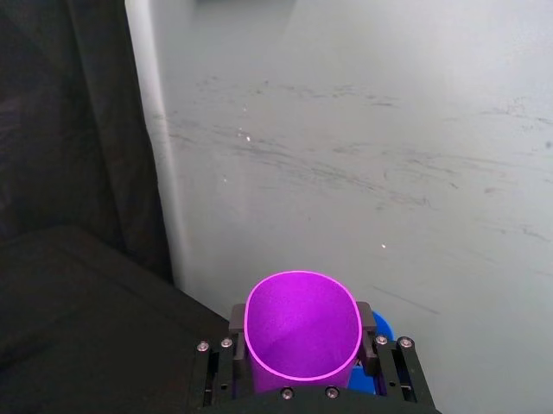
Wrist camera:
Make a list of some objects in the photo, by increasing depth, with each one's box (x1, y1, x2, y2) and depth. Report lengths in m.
1. black cloth: [0, 228, 228, 414]; 0.469 m
2. black cloth: [0, 0, 172, 280]; 0.725 m

